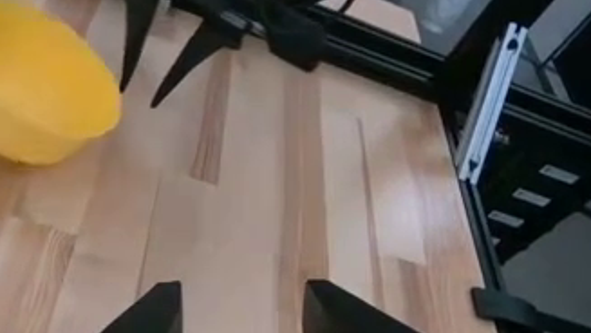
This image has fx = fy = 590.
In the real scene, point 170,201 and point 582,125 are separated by 532 mm, point to point.
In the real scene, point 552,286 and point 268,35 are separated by 1971 mm, point to point.
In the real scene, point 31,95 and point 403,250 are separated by 308 mm, point to point.
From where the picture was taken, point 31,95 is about 402 mm away.
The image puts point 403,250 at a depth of 479 mm.
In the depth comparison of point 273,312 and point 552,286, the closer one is point 273,312.
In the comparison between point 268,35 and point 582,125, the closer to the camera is point 268,35.
